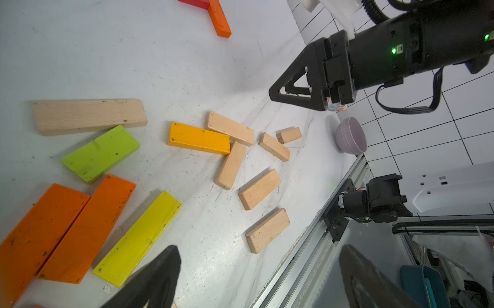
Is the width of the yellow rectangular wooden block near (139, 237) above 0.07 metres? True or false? false
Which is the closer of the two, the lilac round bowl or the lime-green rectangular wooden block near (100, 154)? the lime-green rectangular wooden block
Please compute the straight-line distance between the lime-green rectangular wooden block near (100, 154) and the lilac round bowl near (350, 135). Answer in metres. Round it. 0.54 metres
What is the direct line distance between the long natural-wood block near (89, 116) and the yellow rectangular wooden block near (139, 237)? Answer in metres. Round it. 0.13 metres
